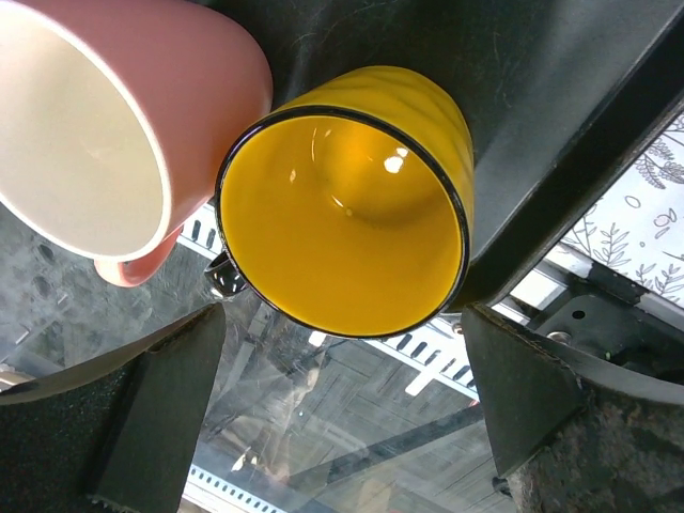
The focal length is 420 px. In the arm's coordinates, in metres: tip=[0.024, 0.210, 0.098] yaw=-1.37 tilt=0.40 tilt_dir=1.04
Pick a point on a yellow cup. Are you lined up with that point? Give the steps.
Yellow cup: pixel (345, 189)
Where the gripper would land: (376, 245)
Error right in the picture ≈ -0.022 m
Error up in the picture ≈ 0.012 m
Picture right, in the arm's axes = (cos(yaw), sin(yaw)) = (cos(-1.37), sin(-1.37)) = (0.199, -0.980)
Picture up, in the arm's axes = (-sin(yaw), cos(yaw)) = (0.980, 0.199)
Move = error right × picture right + error up × picture up = -0.022 × (0.199, -0.980) + 0.012 × (0.980, 0.199) = (0.007, 0.024) m
Target = tip + move = (0.024, 0.210) + (0.007, 0.024) = (0.031, 0.234) m
Distance to move = √(0.007² + 0.024²) = 0.025 m
Lined up (within 0.02 m)? 0.025 ≥ 0.02, so no
